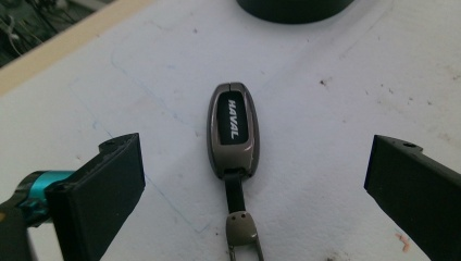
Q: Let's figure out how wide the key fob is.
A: 4.0 cm
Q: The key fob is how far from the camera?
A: 18.7 cm
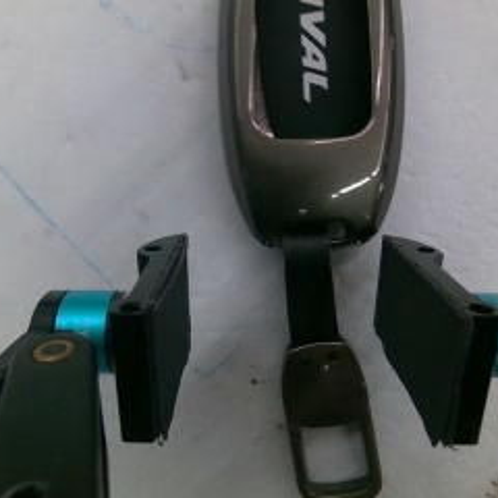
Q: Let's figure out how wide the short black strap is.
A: 1.0 cm
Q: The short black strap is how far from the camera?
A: 10.3 cm
